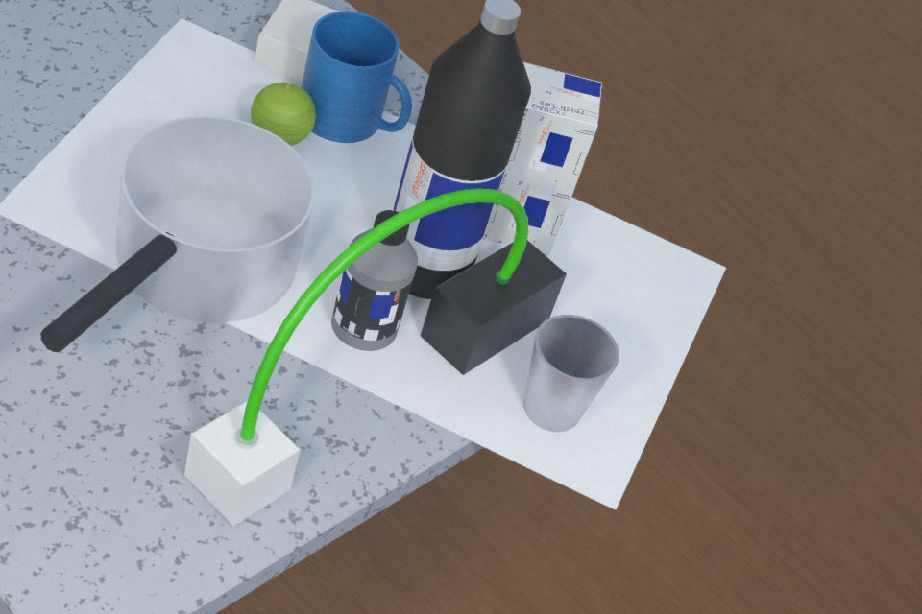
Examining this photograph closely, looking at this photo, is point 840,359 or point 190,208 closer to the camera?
point 190,208

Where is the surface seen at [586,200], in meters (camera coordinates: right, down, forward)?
(0.216, -0.185, 2.955)

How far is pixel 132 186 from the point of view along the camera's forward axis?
1.546m

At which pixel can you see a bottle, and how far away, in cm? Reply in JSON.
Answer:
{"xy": [376, 291], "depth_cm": 148.0}

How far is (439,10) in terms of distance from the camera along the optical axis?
3.222m

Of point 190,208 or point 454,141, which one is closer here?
point 454,141

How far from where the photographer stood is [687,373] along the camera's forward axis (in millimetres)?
2731

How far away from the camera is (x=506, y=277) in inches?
60.25

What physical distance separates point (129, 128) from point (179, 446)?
386 millimetres

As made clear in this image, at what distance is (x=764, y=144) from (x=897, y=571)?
93.1cm

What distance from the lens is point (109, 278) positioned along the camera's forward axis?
4.538ft

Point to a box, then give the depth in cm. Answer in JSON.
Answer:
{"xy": [289, 36], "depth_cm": 174.4}

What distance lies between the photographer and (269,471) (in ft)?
4.459

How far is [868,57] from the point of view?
3.427 m

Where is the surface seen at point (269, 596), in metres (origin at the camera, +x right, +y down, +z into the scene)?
(-0.256, 0.387, 2.286)

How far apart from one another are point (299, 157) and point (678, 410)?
1262mm

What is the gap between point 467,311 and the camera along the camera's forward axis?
1.501m

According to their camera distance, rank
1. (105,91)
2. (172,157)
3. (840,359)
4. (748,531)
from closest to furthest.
(172,157)
(105,91)
(748,531)
(840,359)

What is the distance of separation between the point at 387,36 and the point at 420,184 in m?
0.253
